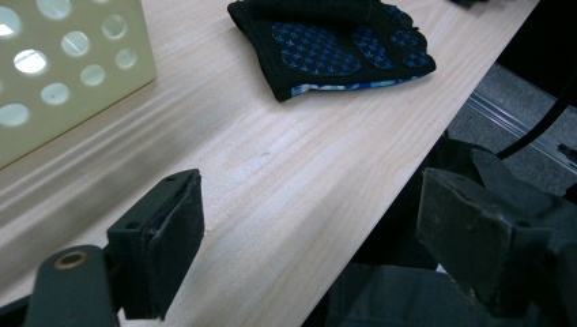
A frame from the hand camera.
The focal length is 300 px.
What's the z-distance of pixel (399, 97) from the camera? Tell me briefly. Its depth is about 17.3 centimetres.
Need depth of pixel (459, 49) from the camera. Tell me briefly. I'd say 20.6 centimetres.
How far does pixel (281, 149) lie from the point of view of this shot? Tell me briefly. That's 14.2 centimetres.
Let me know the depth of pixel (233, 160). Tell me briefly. Roughly 13.5 centimetres from the viewpoint.
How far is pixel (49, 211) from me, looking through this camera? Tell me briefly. I'd say 11.1 centimetres.
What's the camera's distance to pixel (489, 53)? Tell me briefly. Its depth is about 20.9 centimetres.
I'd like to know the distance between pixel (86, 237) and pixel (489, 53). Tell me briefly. My estimate is 26.3 centimetres.
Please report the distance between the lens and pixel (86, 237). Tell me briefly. 10.9 centimetres from the camera.
